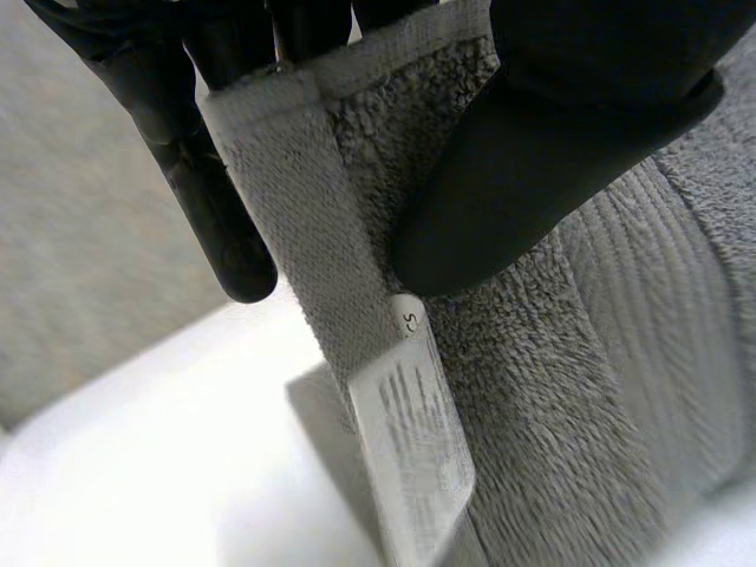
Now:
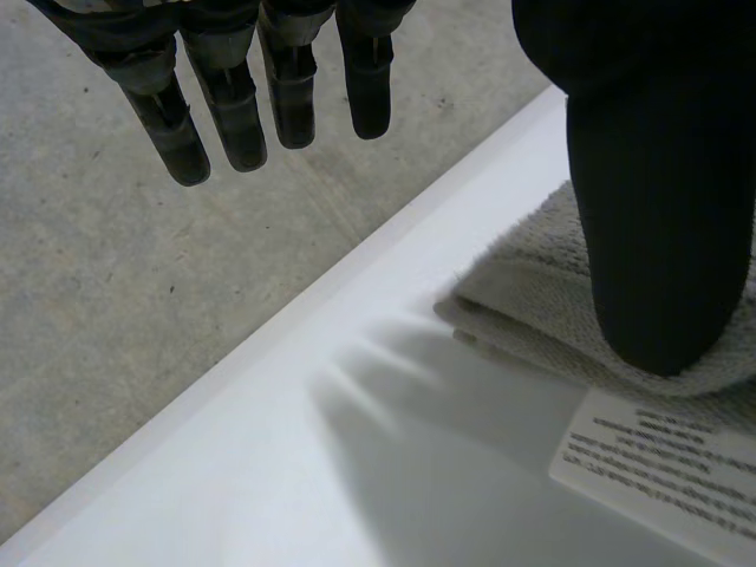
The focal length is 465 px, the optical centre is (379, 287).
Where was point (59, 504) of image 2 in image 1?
[71, 399]
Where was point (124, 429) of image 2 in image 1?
[128, 340]
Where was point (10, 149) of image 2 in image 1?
[50, 66]
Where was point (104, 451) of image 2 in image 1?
[108, 359]
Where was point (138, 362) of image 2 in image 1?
[148, 281]
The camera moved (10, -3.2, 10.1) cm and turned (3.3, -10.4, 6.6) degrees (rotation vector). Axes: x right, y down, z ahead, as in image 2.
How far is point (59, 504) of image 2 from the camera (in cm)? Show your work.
Same point in image 1: (71, 399)
Lens distortion: small
With the camera's turn undone = (71, 399) rotated by (-3.3, 10.4, -6.6) degrees = (191, 444)
Parallax in x = 191 - 59 = 132 px
Pixels from centre = 191 - 379 = -188 px
Depth = (focal length * move right - pixels from centre * move ahead) / parallax = (465 * 10 - (-188) * 10.1) / 132 = (4650 - (-1898.8)) / 132 = 6548.8 / 132 = 49.6 cm
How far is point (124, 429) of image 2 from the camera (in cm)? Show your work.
Same point in image 1: (128, 340)
Lens distortion: small
With the camera's turn undone = (128, 340) rotated by (-3.3, 10.4, -6.6) degrees = (235, 384)
Parallax in x = 235 - 124 = 111 px
Pixels from centre = 235 - 379 = -144 px
Depth = (focal length * move right - pixels from centre * move ahead) / parallax = (465 * 10 - (-144) * 10.1) / 111 = (4650 - (-1454.4)) / 111 = 6104.4 / 111 = 55.0 cm
